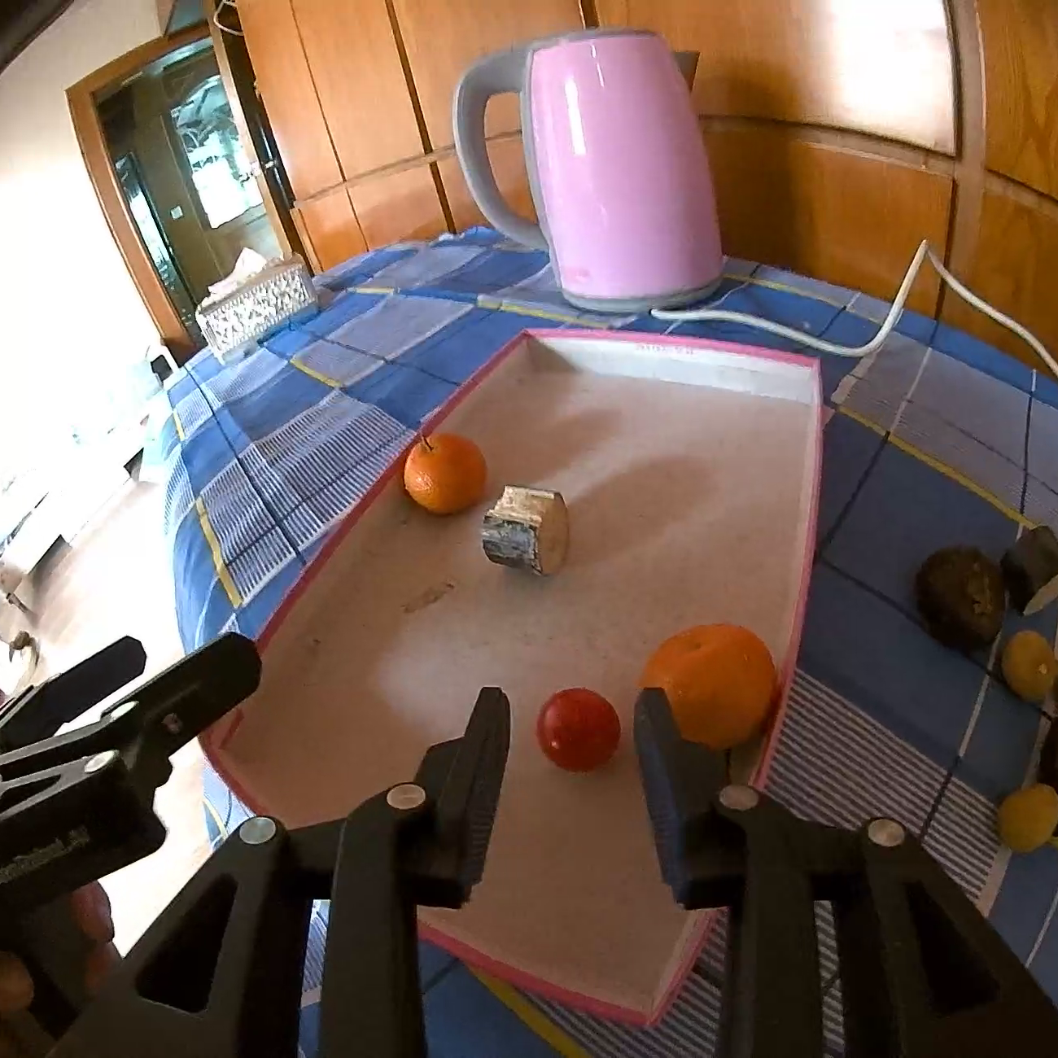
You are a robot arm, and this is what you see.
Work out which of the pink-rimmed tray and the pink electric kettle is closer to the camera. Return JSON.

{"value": "pink-rimmed tray"}

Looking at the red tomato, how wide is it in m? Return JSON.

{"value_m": 0.025}

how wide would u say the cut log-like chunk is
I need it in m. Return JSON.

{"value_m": 0.035}

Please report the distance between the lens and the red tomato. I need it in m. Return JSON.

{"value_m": 0.138}

